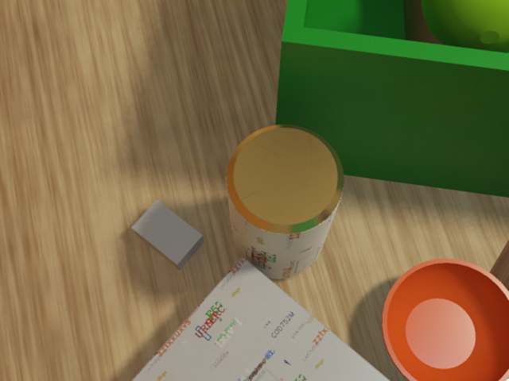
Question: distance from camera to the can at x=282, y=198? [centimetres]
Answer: 36.7

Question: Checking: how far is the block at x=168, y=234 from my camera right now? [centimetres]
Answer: 46.8

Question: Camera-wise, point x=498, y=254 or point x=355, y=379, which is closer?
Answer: point x=355, y=379

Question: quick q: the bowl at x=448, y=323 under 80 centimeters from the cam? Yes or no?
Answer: Yes.

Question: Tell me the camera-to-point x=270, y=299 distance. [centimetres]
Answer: 42.0

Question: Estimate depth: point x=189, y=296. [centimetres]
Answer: 47.1

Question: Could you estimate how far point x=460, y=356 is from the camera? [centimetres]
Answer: 45.4

